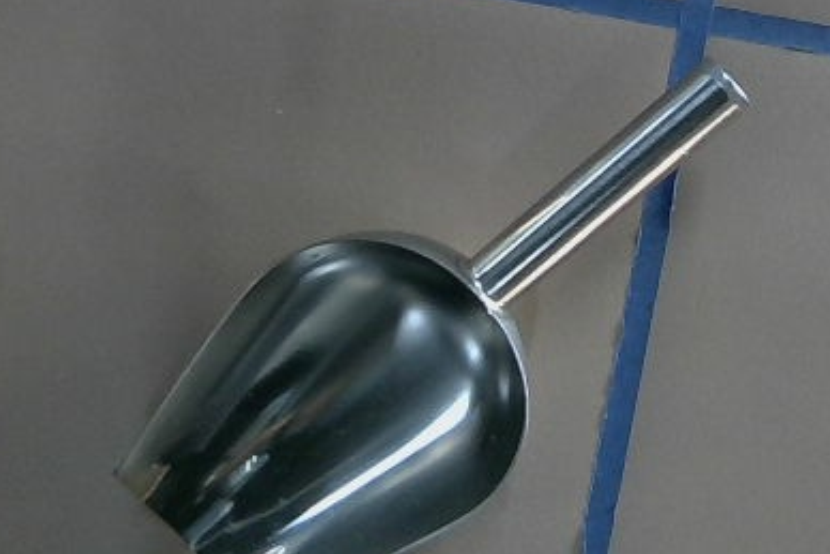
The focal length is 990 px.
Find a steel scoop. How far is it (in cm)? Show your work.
Location: (347, 416)
Edges: (195, 550), (722, 71)
Span in the image = √((722 - 195)² + (550 - 71)²) = 712 px
Physical span ≈ 23.1 cm
Depth = focal length × physical span / span in the image = 990 × 23.1 / 712 = 32.1 cm
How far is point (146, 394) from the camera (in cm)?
34.5
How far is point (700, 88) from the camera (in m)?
0.278
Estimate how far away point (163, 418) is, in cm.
32.0
